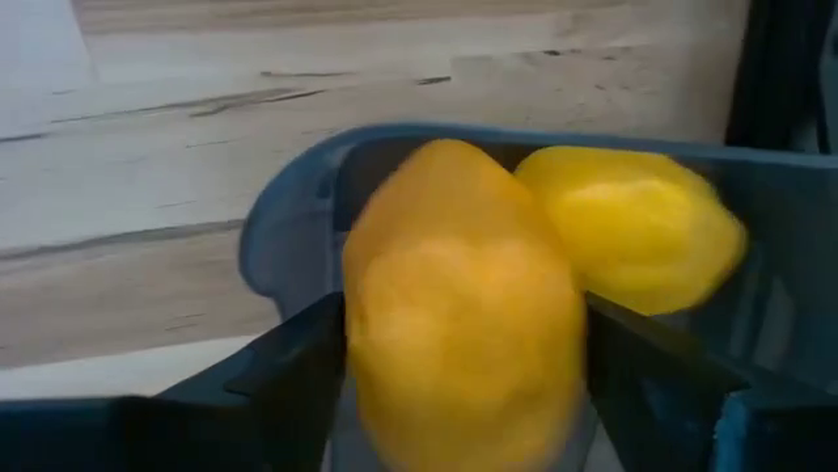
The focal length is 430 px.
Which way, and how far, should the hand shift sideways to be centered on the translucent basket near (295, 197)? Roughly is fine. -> 5 cm left
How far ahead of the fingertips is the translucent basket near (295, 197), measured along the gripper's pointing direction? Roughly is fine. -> 4 cm
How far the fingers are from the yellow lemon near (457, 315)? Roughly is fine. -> 2 cm
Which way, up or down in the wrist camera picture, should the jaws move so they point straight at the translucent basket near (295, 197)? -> Up
